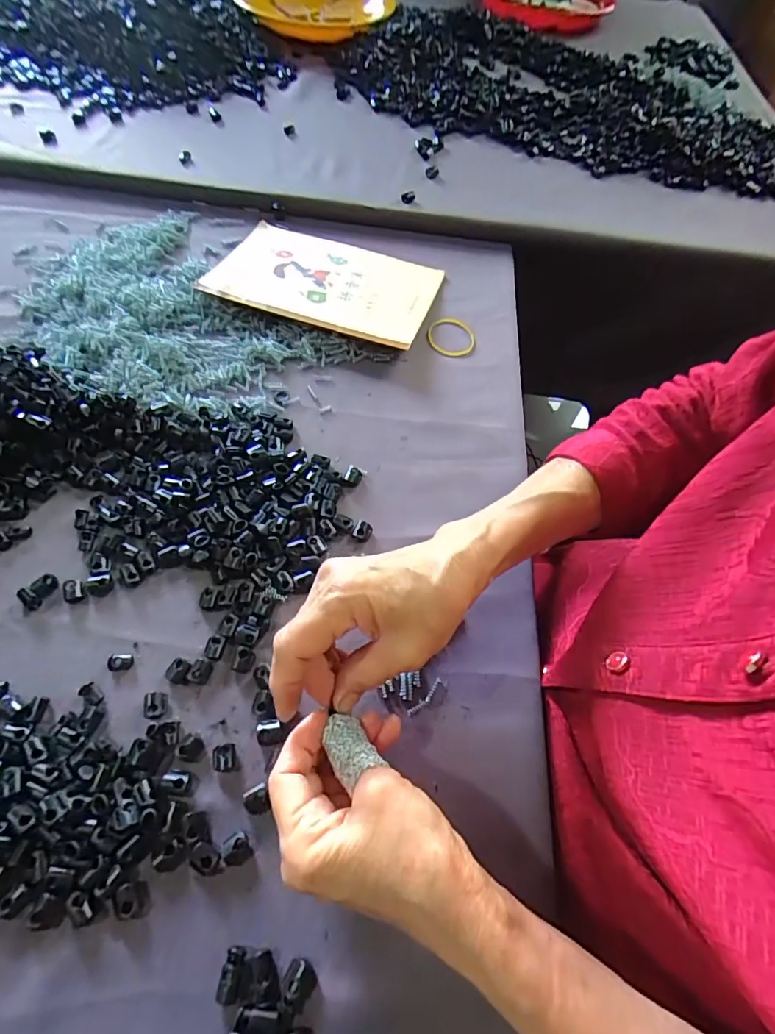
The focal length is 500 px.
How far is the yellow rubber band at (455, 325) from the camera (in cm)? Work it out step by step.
Edges: (426, 338), (475, 338)
Physical span ≈ 4.8 cm
Span in pixels = 475 − 426 = 49 px
Distance from the camera = focal length × physical span / span in pixels = 500 × 4.8 / 49 = 49.0 cm
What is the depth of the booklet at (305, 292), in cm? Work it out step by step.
Edges: (226, 256), (427, 315)
Physical span ≈ 20.8 cm
Span in pixels = √((427 − 226)² + (315 − 256)²) = 209 px
Distance from the camera = focal length × physical span / span in pixels = 500 × 20.8 / 209 = 49.8 cm
